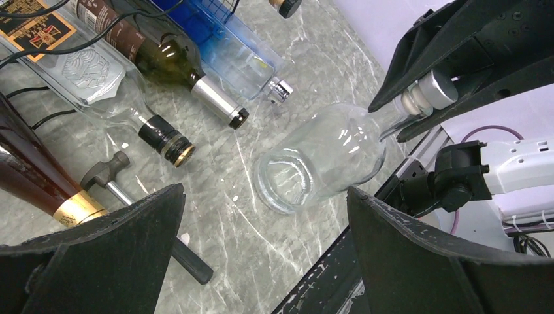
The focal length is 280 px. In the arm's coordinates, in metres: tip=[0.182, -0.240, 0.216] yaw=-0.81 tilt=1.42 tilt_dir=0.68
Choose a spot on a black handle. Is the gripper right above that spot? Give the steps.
Black handle: pixel (189, 260)
Spot straight below the gripper: (180, 252)
Error right in the picture ≈ 0.010 m
Error up in the picture ≈ -0.005 m
Picture right, in the arm's axes = (cos(yaw), sin(yaw)) = (cos(-0.81), sin(-0.81)) = (0.689, -0.724)
Picture up, in the arm's axes = (-sin(yaw), cos(yaw)) = (0.724, 0.689)
Move = error right · picture right + error up · picture up = 0.010 · (0.689, -0.724) + (-0.005) · (0.724, 0.689) = (0.003, -0.011) m
New position = tip + move = (0.182, -0.240) + (0.003, -0.011) = (0.185, -0.251) m
Distance to move = √(0.003² + (-0.011)²) = 0.011 m
Lined up (within 0.02 m)? 0.011 < 0.02, so yes
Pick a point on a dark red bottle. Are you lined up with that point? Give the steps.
Dark red bottle: pixel (35, 180)
Spot straight below the gripper: (180, 252)
Error right in the picture ≈ -0.131 m
Error up in the picture ≈ 0.034 m
Picture right, in the arm's axes = (cos(yaw), sin(yaw)) = (cos(-0.81), sin(-0.81)) = (0.689, -0.724)
Picture up, in the arm's axes = (-sin(yaw), cos(yaw)) = (0.724, 0.689)
Move = error right · picture right + error up · picture up = -0.131 · (0.689, -0.724) + 0.034 · (0.724, 0.689) = (-0.066, 0.118) m
New position = tip + move = (0.182, -0.240) + (-0.066, 0.118) = (0.116, -0.122) m
Distance to move = √((-0.066)² + 0.118²) = 0.135 m
Lined up (within 0.02 m)? 0.135 ≥ 0.02, so no
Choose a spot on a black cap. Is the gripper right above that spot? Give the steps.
Black cap: pixel (164, 139)
Spot straight below the gripper: (180, 252)
Error right in the picture ≈ -0.047 m
Error up in the picture ≈ 0.090 m
Picture right, in the arm's axes = (cos(yaw), sin(yaw)) = (cos(-0.81), sin(-0.81)) = (0.689, -0.724)
Picture up, in the arm's axes = (-sin(yaw), cos(yaw)) = (0.724, 0.689)
Move = error right · picture right + error up · picture up = -0.047 · (0.689, -0.724) + 0.090 · (0.724, 0.689) = (0.033, 0.096) m
New position = tip + move = (0.182, -0.240) + (0.033, 0.096) = (0.215, -0.144) m
Distance to move = √(0.033² + 0.096²) = 0.102 m
Lined up (within 0.02 m)? 0.102 ≥ 0.02, so no
